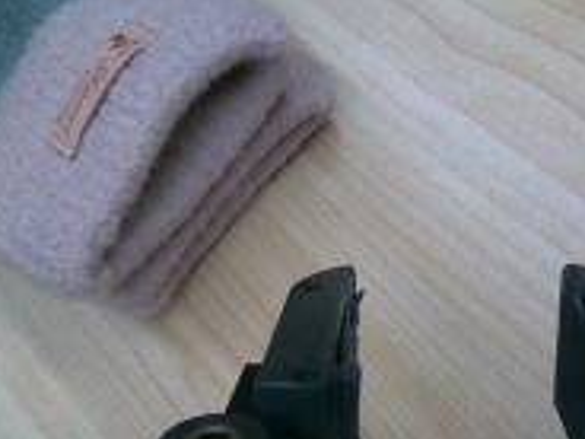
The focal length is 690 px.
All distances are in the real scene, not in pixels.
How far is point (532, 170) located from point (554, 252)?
0.02 m

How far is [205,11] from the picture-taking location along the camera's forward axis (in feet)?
0.53

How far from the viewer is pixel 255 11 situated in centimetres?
16.1

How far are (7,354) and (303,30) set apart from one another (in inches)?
4.59

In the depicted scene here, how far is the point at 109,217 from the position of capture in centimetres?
14.8

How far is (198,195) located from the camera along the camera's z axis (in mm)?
166

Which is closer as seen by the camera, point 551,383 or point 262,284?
point 551,383

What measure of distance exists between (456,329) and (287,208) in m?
0.05

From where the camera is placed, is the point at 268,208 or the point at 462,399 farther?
the point at 268,208

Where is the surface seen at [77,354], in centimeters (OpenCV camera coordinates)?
(-5.2, 3.4, 17.8)

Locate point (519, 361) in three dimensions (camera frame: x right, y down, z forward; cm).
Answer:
(5.4, 3.3, 15.6)

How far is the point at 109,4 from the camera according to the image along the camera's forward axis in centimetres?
17.0

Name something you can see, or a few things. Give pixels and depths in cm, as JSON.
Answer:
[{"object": "cuff", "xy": [141, 132], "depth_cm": 14.9}]

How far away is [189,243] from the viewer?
0.565 feet

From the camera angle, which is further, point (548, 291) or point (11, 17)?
point (11, 17)

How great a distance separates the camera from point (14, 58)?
0.642 ft

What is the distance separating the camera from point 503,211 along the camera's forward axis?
6.75 inches

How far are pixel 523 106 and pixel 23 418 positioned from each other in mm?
149
